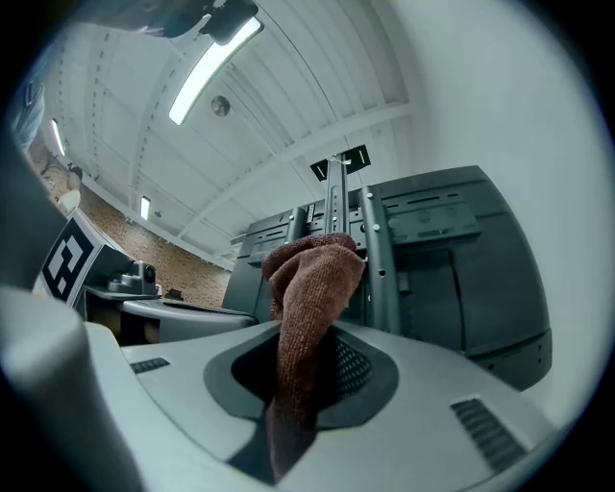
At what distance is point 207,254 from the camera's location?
4.149 m

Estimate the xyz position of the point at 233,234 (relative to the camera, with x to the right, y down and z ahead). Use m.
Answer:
(-1.796, -0.274, 3.352)

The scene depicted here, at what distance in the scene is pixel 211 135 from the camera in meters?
1.321

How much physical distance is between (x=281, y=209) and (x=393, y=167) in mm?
1800

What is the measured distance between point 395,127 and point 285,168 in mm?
1345

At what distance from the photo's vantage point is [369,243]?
0.251 meters

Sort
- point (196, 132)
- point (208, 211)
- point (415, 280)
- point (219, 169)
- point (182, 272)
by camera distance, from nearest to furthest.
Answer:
1. point (415, 280)
2. point (196, 132)
3. point (219, 169)
4. point (208, 211)
5. point (182, 272)

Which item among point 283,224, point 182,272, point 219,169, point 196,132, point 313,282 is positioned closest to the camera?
point 313,282

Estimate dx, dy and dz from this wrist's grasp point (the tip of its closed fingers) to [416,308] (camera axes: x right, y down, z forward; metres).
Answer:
(0.234, 0.077, 0.138)

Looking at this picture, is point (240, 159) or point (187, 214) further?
point (187, 214)

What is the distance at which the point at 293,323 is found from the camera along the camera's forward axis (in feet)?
0.250

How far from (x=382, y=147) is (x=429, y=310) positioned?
173.2 centimetres

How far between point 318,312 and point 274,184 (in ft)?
7.076

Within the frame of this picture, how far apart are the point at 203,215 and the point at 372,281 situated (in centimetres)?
334.7

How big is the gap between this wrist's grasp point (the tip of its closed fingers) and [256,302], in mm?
429

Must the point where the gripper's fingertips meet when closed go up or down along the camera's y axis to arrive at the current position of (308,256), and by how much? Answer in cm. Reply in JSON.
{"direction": "up", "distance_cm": 4.6}

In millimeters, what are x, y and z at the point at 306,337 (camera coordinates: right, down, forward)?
(0, 51, 72)

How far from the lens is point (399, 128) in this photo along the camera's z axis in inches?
42.40

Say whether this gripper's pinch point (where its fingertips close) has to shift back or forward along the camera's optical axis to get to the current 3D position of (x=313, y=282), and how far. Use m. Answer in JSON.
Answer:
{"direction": "back", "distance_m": 0.023}

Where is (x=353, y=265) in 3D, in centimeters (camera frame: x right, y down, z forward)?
(3.1, 1.3, 9.3)

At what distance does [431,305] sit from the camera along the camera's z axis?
231 millimetres

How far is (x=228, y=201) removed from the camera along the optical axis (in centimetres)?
234.0

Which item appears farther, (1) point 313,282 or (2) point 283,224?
(2) point 283,224

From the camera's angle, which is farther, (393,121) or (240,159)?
(240,159)

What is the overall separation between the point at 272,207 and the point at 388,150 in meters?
1.885

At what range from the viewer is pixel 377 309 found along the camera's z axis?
0.196m

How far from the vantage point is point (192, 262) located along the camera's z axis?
3740 millimetres
